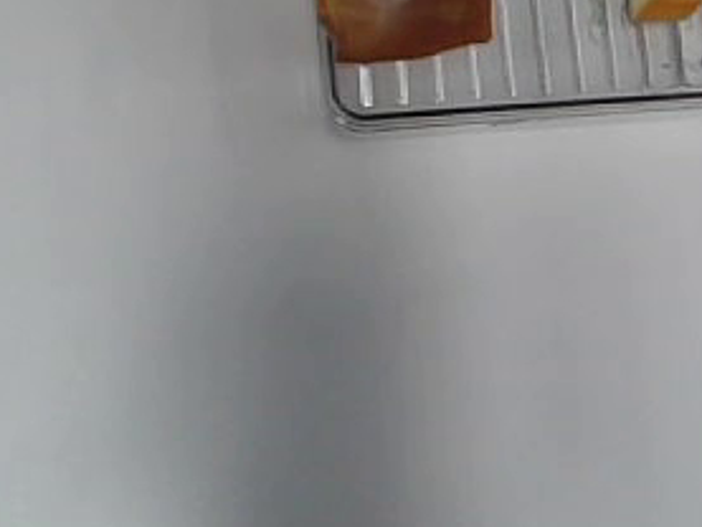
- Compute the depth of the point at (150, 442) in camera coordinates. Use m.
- 0.351 m.
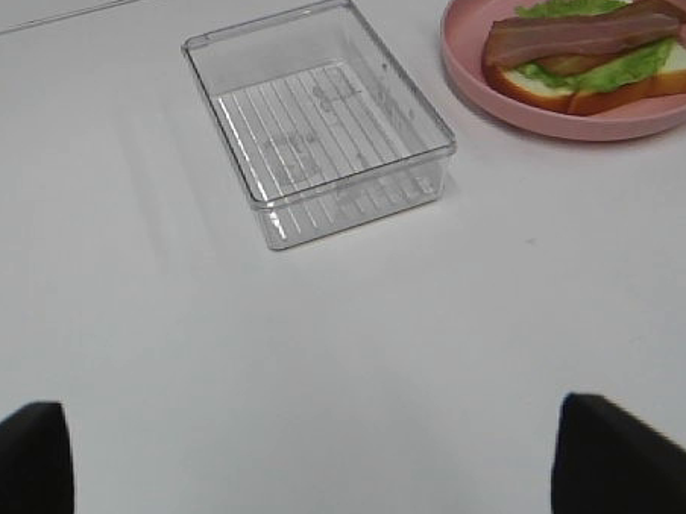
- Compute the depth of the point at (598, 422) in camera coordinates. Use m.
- 0.107 m.
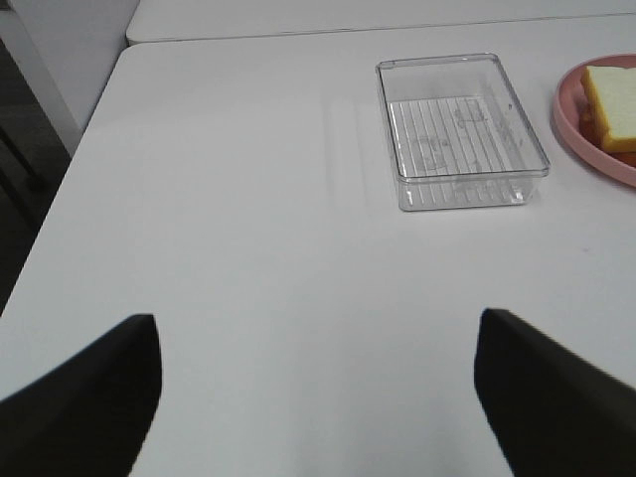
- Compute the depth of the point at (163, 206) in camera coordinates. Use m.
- 0.490 m.
